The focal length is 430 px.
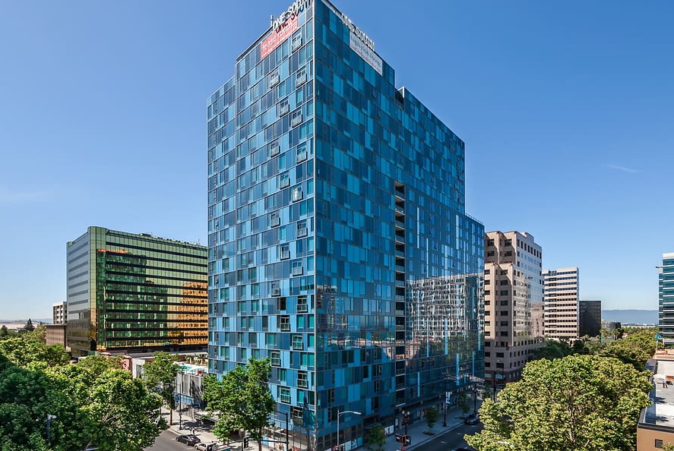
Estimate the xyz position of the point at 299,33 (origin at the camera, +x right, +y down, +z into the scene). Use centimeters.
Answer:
(-573, -2870, 6370)

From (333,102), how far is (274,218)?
770 inches

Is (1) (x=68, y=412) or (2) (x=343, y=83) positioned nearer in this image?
(1) (x=68, y=412)

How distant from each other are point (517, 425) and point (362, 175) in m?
40.2

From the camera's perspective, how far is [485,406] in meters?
46.6

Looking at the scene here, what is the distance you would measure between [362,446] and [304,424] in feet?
37.0

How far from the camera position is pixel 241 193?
243ft

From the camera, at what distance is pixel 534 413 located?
41.1 meters

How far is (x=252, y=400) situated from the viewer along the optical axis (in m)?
51.9

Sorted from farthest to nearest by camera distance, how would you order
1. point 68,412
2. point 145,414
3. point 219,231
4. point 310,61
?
point 219,231, point 310,61, point 145,414, point 68,412

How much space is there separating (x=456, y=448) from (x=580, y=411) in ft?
90.7

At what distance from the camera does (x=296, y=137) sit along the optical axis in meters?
63.2

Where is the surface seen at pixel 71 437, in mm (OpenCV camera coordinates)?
(-22338, 17796, 35594)

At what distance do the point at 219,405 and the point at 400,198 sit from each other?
4572cm

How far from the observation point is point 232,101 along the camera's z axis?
78571 millimetres

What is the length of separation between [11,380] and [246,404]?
24.2 meters

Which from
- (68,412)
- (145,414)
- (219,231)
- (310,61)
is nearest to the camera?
(68,412)

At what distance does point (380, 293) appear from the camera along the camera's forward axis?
70.9 metres

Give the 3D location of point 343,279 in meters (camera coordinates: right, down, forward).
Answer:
(0.92, 7.84, 62.83)

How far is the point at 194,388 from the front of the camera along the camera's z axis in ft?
255

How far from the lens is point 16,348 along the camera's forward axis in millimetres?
73661

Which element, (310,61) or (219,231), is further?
(219,231)

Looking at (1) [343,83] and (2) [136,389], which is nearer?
(2) [136,389]
